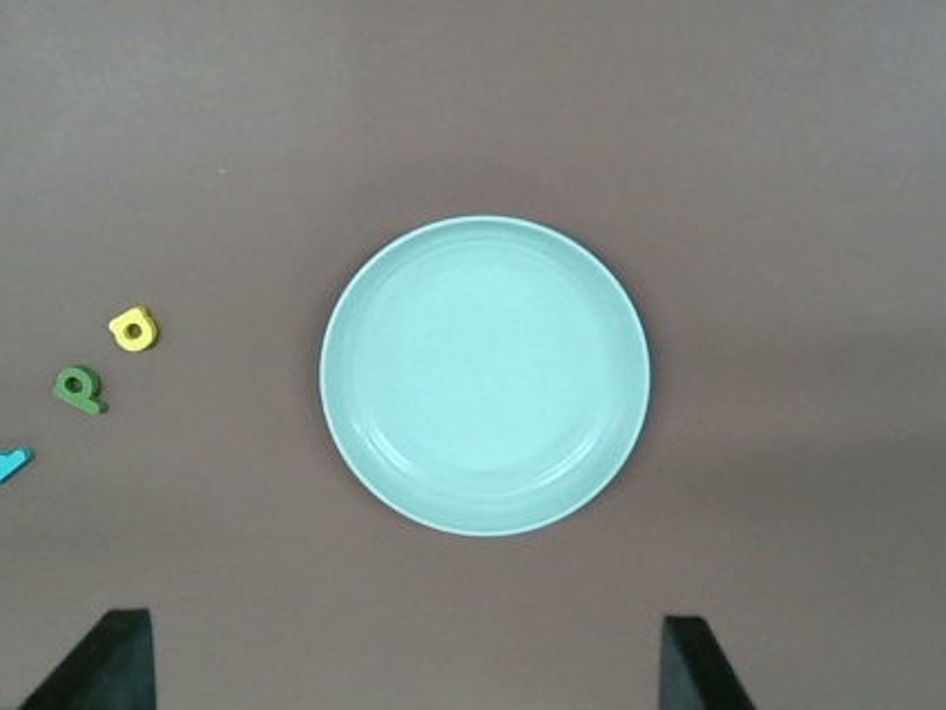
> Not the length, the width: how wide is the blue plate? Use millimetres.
199
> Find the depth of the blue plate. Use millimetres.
542
